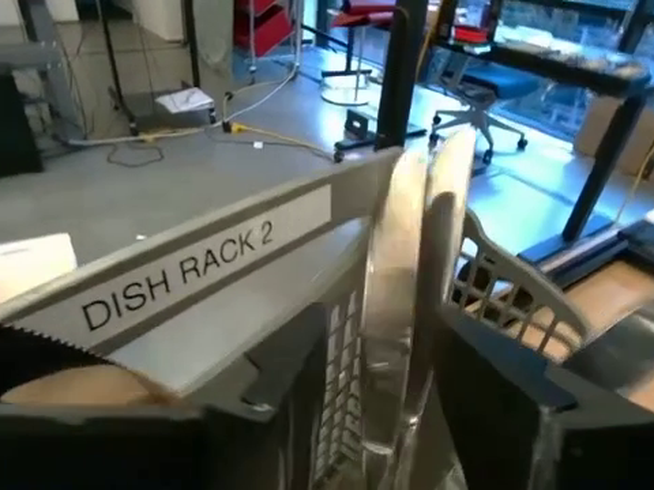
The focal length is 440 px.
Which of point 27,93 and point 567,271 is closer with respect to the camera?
point 567,271

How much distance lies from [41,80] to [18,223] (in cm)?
104.2

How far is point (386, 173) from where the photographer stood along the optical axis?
0.15 metres

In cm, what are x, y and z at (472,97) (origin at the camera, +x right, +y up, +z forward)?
(95.5, 97.4, 290.5)

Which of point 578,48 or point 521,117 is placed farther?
point 521,117

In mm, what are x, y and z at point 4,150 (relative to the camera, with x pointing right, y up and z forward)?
(-1596, 469, 2166)

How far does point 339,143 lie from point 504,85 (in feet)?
3.67

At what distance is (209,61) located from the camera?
11.699 ft

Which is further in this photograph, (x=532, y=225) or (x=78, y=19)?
(x=78, y=19)

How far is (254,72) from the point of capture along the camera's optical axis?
371.1 centimetres

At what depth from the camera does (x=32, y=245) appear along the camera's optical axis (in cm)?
134.9

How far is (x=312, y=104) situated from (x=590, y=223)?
7.047ft

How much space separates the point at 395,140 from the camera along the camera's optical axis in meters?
2.07

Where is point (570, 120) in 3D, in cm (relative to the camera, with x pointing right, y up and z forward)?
(169.4, 86.9, 306.1)

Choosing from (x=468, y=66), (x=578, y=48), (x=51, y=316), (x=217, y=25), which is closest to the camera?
(x=51, y=316)

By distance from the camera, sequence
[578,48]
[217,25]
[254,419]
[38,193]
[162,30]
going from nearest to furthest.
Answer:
[254,419] → [578,48] → [38,193] → [217,25] → [162,30]

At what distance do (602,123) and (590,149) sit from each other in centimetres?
18.0

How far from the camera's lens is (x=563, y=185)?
2.62 meters

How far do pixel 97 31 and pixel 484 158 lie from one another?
3.46 meters

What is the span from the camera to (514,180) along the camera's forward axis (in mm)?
2624

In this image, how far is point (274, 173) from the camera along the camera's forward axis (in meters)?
2.44

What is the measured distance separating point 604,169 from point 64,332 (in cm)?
222.4

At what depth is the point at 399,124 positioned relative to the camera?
6.670ft
